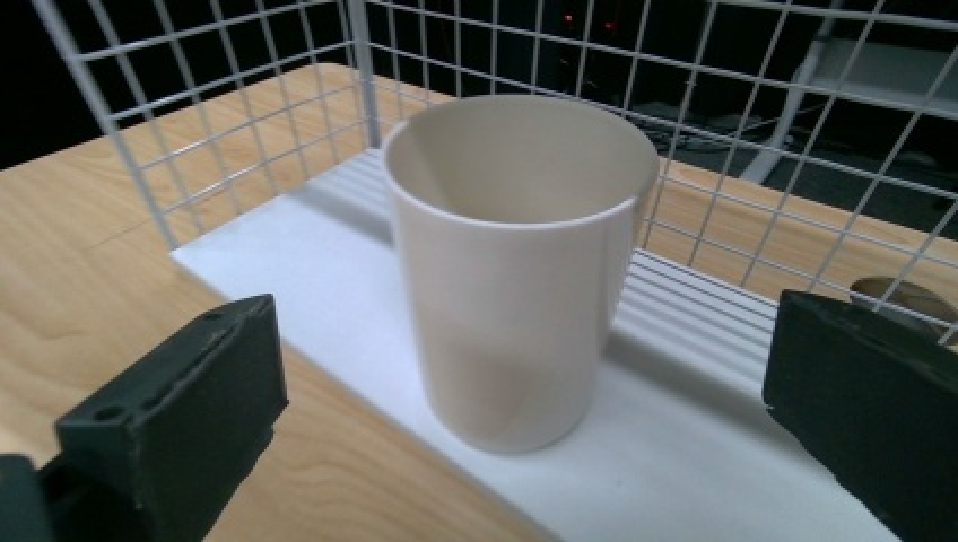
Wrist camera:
<question>Hey, how wide's the white cup? Use inches.</question>
<answer>approximately 2.3 inches</answer>
<question>How far away from the viewer does the white cup sit? Use inches.</question>
<answer>approximately 4.3 inches</answer>
<question>Give an estimate of the overall length of the white cup. Use inches.</question>
<answer>approximately 4.6 inches</answer>
